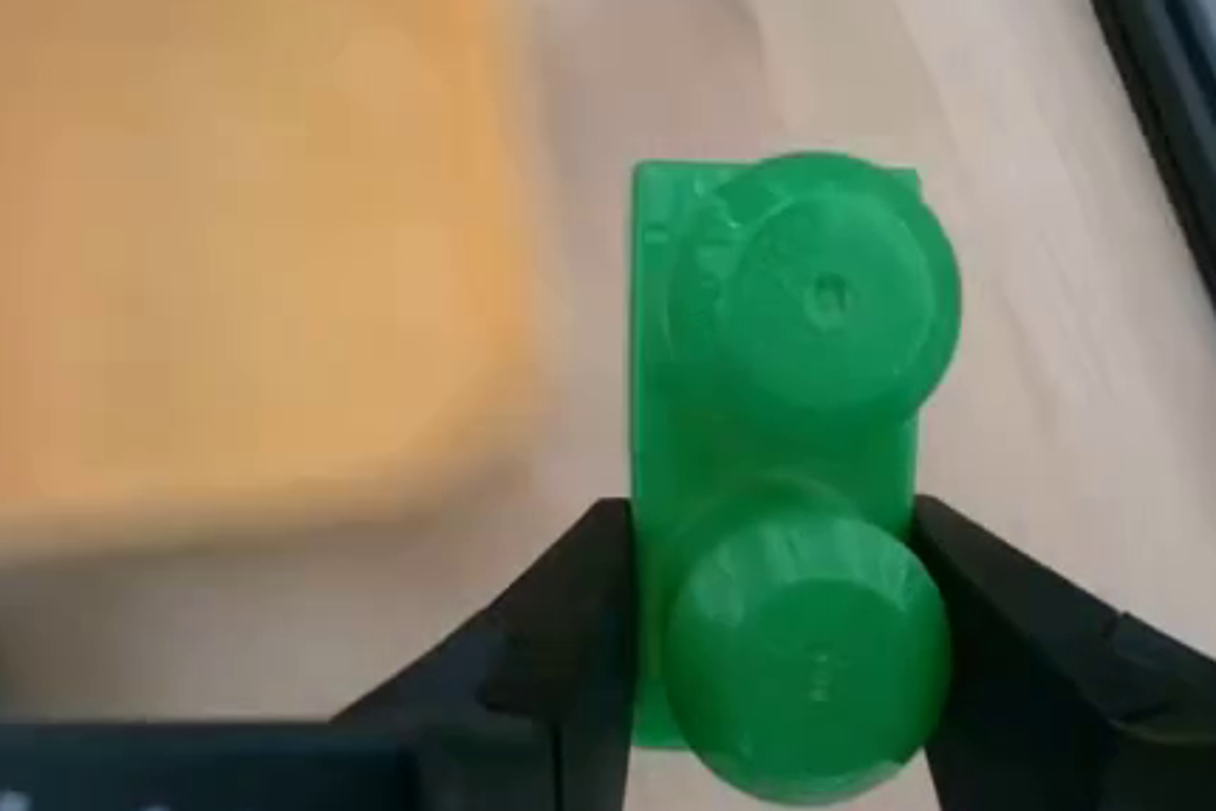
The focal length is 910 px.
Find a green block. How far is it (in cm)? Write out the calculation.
Position in the image: (796, 292)
Edges: (796, 156), (796, 801)
Size in the image = 801 − 156 = 645 px
Real size ≈ 5.6 cm
Depth = focal length × real size / size in the image = 910 × 5.6 / 645 = 7.9 cm
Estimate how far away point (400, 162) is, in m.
0.256
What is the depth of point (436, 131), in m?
0.261
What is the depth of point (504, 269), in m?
0.247
